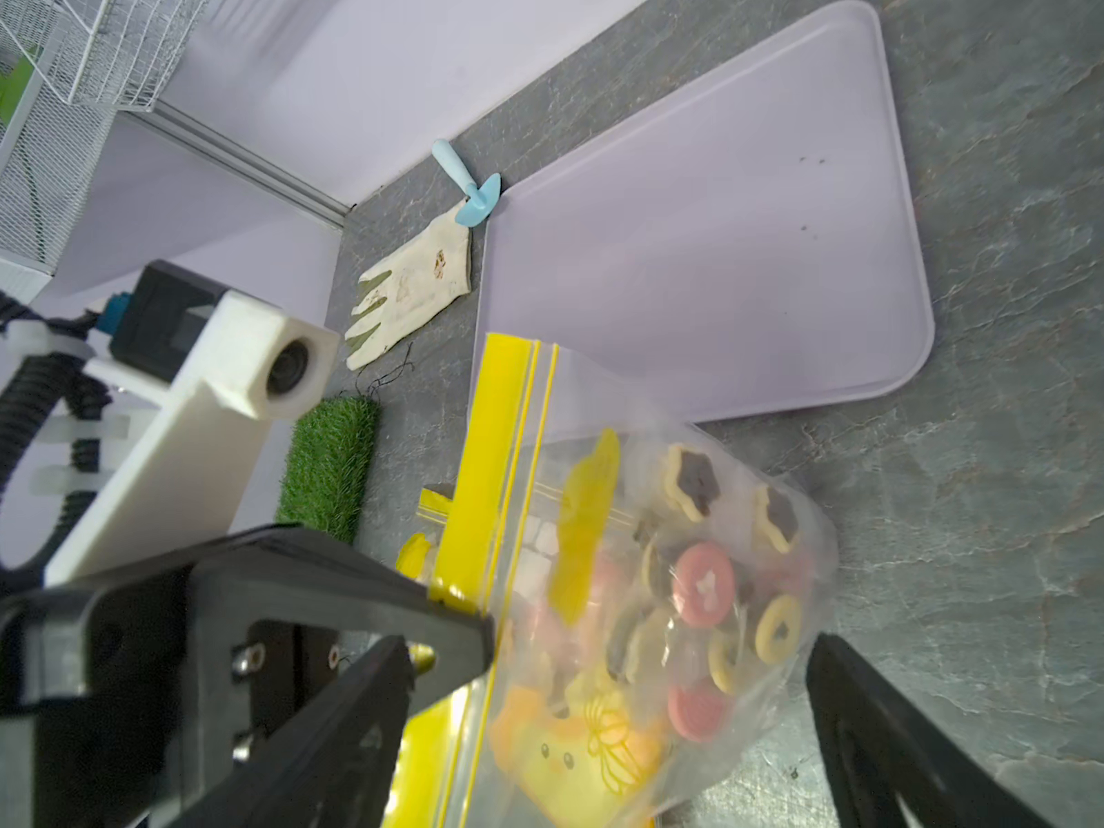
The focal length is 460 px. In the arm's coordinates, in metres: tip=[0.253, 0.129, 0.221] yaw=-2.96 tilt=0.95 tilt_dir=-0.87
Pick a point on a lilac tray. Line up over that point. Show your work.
Lilac tray: pixel (709, 251)
Going straight down, the gripper lands at: (822, 606)
Gap right in the picture ≈ -0.048 m
Gap up in the picture ≈ 0.230 m
Picture right, in the arm's axes = (cos(yaw), sin(yaw)) = (cos(-2.96), sin(-2.96)) = (-0.984, -0.181)
Picture up, in the arm's axes = (-sin(yaw), cos(yaw)) = (0.181, -0.984)
Move = gap right × picture right + gap up × picture up = -0.048 × (-0.984, -0.181) + 0.230 × (0.181, -0.984) = (0.089, -0.218) m
New position = tip + move = (0.253, 0.129) + (0.089, -0.218) = (0.342, -0.089) m
Length of the move = √(0.089² + (-0.218)²) = 0.235 m
Lined up already (within 0.02 m)? 0.235 ≥ 0.02, so no
